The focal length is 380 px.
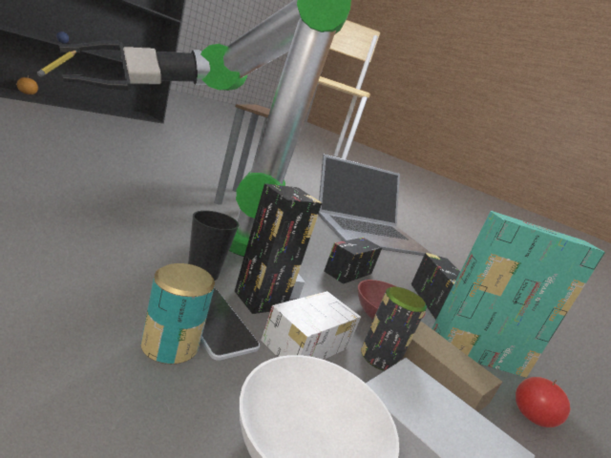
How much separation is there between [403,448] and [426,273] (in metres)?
0.513

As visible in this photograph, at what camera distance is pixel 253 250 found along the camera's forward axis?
640mm

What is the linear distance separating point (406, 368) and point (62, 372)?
1.438 ft

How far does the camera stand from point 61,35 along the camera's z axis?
151.8 centimetres

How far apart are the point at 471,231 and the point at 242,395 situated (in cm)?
163.9

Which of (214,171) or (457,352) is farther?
(214,171)

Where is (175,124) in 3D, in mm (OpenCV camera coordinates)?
(-682, -547, 1999)

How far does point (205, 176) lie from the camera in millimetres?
1302

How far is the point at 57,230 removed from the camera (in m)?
0.697

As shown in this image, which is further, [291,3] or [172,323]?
[291,3]

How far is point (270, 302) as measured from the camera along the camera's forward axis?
0.653m

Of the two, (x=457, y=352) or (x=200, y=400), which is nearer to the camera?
(x=200, y=400)

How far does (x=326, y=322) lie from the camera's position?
56.6 centimetres

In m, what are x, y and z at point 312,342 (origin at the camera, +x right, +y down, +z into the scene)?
(0.010, 0.158, 0.535)

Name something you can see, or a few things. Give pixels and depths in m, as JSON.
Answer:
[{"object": "can", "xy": [392, 327], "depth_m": 0.578}, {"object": "laptop", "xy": [363, 204], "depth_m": 1.356}, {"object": "box", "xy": [310, 326], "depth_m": 0.542}]

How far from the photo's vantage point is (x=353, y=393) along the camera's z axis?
0.470 metres

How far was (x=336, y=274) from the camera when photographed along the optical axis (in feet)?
2.824

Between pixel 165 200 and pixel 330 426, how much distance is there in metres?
0.726
